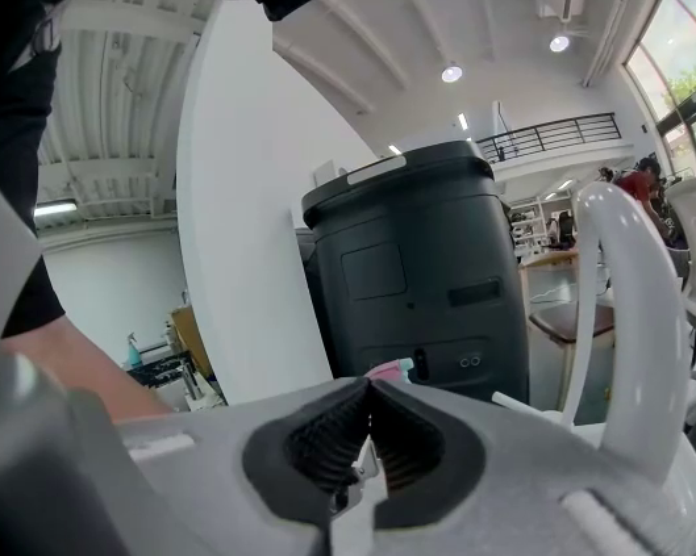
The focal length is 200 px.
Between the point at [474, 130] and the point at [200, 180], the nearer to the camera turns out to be the point at [200, 180].
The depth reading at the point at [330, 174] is 181.0 cm.
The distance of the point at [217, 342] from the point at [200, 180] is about 32.1 cm.
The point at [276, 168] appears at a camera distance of 48.9 cm.
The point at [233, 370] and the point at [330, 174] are 188.4 cm apart.
